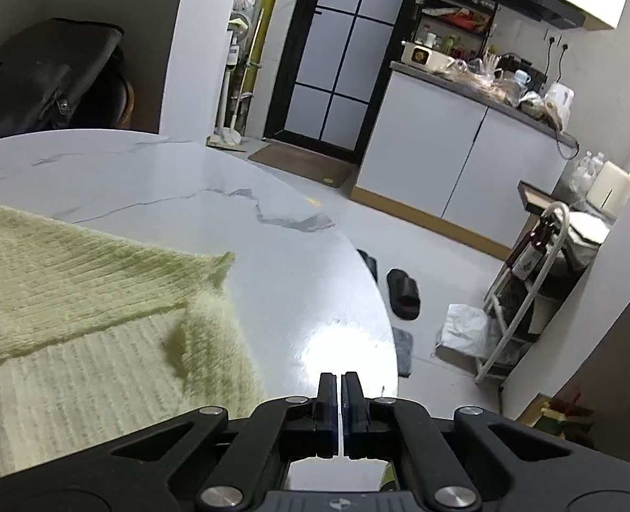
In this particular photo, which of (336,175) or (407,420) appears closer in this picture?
(407,420)

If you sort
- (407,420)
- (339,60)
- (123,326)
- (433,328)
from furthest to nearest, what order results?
(339,60)
(433,328)
(123,326)
(407,420)

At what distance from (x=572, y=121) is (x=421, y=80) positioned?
104.9 cm

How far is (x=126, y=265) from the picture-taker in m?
0.237

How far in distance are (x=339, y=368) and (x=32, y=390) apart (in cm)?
17.3

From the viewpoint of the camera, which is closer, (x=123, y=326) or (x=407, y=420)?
(x=407, y=420)

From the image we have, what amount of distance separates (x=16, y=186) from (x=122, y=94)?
494 millimetres

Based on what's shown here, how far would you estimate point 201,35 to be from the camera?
819 millimetres

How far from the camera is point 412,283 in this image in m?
1.504

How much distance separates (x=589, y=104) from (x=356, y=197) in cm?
155.5

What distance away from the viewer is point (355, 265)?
1.050 feet

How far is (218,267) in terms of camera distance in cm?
24.6

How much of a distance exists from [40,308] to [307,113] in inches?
97.74

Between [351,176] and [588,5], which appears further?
[351,176]

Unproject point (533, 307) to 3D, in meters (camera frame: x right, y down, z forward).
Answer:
(0.655, 0.145, 1.055)

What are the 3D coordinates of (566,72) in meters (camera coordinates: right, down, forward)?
(1.437, -1.119, 1.799)

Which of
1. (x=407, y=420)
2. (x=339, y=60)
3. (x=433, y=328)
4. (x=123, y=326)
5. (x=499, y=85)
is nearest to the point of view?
(x=407, y=420)

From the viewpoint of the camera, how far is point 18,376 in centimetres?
15.5

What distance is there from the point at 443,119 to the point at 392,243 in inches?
25.74

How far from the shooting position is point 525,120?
63.13 inches

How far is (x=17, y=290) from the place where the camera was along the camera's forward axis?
19.7 cm

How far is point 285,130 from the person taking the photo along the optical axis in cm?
257.6

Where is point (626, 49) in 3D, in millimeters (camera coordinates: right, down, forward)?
(1825, -1310, 1581)
